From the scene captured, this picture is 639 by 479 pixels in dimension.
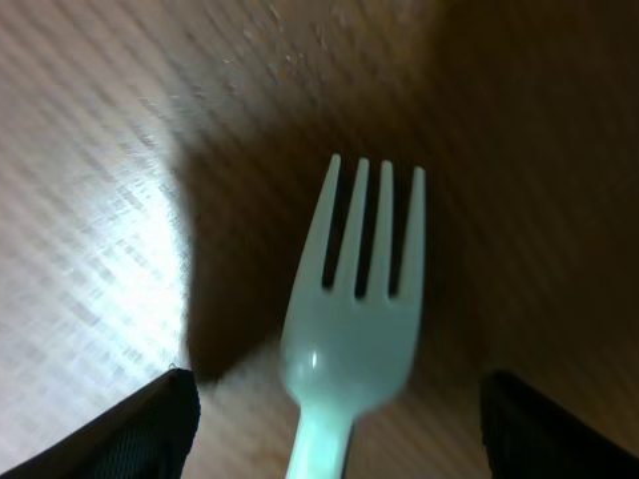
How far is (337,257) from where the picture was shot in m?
0.083

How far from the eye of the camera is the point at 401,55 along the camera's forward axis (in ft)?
0.239

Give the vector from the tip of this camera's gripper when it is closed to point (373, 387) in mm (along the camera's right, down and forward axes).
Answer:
(9, -4, -9)

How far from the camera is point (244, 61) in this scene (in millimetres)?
73

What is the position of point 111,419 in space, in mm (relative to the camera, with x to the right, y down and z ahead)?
(-34, 29, 71)

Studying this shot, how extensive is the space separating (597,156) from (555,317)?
0.117 ft

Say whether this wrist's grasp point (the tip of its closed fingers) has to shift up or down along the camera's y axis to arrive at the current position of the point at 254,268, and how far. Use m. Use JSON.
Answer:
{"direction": "up", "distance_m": 0.028}

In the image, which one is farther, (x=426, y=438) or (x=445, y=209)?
(x=426, y=438)

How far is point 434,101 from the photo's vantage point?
7.6 cm

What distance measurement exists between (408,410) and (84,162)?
0.290 feet

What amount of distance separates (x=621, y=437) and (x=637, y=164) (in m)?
0.073

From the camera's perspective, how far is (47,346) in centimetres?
9.7

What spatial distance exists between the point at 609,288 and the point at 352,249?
0.189ft

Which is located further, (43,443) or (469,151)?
(43,443)

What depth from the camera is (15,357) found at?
98 millimetres

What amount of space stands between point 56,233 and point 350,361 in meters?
0.063

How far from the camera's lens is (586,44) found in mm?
72

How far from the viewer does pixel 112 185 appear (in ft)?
0.269

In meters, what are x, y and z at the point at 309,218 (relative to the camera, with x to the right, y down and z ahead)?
(-0.002, -0.004, 0.084)

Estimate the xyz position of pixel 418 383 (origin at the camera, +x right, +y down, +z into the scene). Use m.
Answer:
(0.023, 0.034, 0.101)

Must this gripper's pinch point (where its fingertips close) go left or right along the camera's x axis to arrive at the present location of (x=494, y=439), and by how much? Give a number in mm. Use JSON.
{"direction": "right", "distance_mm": 34}

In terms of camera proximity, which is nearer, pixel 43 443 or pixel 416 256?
pixel 416 256

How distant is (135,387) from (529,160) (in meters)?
0.098

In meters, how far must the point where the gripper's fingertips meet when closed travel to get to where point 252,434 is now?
0.026

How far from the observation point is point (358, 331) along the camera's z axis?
8.2cm
